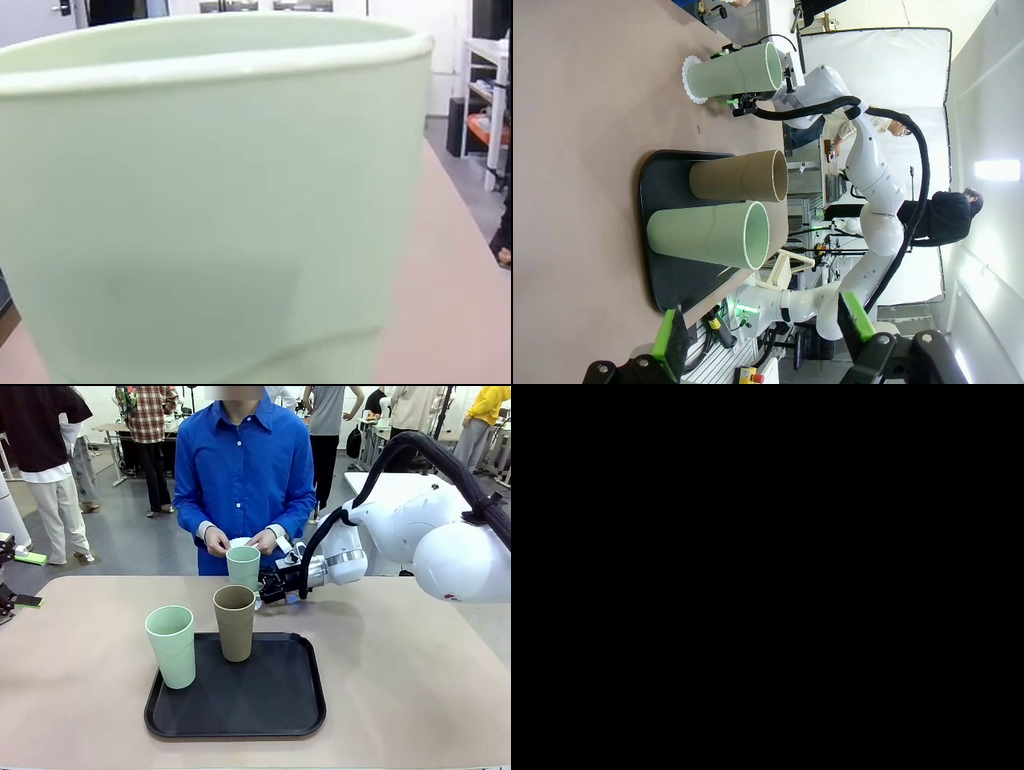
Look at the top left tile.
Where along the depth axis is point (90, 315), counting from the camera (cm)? Maybe 6.5 cm.
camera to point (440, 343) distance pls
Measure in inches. 10.0 in, roughly.
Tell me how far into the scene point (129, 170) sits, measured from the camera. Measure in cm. 5.4 cm or so.
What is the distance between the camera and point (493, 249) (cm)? Looks like 199.8 cm.
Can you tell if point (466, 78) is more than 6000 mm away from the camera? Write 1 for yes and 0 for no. 0
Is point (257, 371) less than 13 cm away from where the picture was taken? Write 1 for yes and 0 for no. 1
